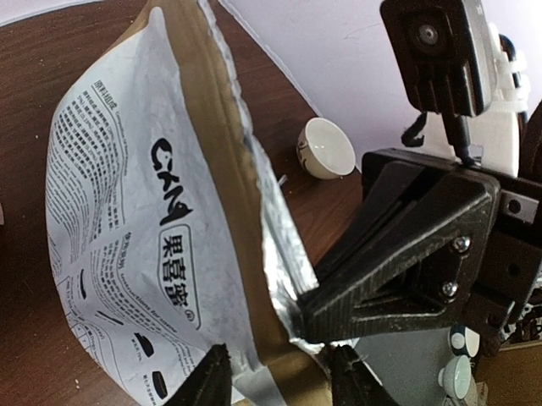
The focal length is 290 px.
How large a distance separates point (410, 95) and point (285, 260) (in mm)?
74

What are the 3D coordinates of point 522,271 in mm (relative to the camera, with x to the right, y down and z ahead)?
(96, 24, 82)

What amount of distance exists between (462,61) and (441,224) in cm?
5.1

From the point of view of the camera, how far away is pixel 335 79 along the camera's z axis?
59.6 centimetres

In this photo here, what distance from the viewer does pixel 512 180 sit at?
0.087m

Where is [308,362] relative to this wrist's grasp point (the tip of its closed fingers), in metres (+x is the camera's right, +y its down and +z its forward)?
(0.009, -0.005, -0.011)

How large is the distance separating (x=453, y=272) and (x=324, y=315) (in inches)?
2.00

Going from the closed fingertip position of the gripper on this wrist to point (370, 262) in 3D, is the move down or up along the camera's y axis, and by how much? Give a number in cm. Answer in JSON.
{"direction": "up", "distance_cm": 3.8}

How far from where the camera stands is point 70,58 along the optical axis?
0.334 meters

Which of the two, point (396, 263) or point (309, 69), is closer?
point (396, 263)

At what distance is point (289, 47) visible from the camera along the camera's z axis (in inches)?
24.38

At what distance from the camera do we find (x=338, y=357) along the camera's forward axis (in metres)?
0.079

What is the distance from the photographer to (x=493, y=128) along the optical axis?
3.52 inches

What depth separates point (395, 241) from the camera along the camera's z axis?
80 mm

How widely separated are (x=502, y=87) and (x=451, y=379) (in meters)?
0.673

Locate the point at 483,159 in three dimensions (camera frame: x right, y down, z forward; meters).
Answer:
(0.087, -0.022, 0.098)

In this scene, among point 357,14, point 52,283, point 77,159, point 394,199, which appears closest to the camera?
point 394,199

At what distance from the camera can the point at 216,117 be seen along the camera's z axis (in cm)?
9.1

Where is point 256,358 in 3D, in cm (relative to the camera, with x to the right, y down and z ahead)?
(-0.7, 5.0, 8.7)

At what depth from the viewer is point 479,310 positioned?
92mm

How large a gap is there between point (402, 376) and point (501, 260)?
0.518 m

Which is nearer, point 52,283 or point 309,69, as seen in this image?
point 52,283

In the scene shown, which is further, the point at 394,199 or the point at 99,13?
the point at 99,13

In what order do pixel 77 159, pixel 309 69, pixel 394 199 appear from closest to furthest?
pixel 394 199
pixel 77 159
pixel 309 69

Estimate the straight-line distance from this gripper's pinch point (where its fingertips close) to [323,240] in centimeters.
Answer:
39.8

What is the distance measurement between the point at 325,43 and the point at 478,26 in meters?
0.602

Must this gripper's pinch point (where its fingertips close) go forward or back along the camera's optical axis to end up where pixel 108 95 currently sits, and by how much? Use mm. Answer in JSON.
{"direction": "forward", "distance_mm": 32}
